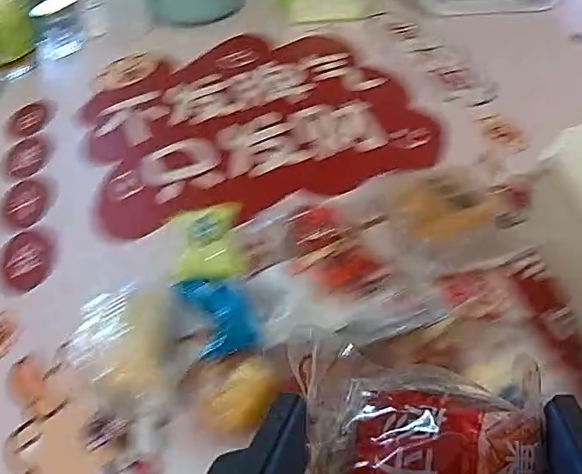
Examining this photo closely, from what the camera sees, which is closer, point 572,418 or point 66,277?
point 572,418

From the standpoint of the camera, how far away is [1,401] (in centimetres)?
31.0

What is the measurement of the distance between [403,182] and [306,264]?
10.3cm

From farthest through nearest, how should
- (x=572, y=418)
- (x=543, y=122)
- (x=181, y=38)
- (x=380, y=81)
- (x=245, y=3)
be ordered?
(x=245, y=3), (x=181, y=38), (x=380, y=81), (x=543, y=122), (x=572, y=418)

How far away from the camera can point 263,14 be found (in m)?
0.642

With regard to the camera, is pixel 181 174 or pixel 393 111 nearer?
pixel 181 174

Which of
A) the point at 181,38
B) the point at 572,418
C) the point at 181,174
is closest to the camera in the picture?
the point at 572,418

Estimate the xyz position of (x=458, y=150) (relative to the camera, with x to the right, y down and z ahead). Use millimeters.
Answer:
(147, -79, 455)

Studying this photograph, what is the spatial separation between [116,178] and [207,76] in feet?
0.539

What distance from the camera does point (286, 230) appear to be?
0.362m

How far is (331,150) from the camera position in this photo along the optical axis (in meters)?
0.455

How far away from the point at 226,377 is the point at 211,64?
0.365 meters

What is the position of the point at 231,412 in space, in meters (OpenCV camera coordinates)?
(-0.036, 0.095, 0.285)

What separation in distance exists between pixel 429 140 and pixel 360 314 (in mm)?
242

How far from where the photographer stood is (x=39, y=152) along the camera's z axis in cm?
47.5

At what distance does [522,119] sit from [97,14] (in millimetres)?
508

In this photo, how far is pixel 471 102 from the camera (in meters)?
0.507

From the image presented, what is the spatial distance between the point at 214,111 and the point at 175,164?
7.9cm

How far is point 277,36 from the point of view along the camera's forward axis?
601 millimetres

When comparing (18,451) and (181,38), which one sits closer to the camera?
(18,451)

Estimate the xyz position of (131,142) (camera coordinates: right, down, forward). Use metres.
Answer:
(-0.150, -0.087, 0.476)

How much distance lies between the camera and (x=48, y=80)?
1.854 feet

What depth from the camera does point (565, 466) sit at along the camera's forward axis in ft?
0.283
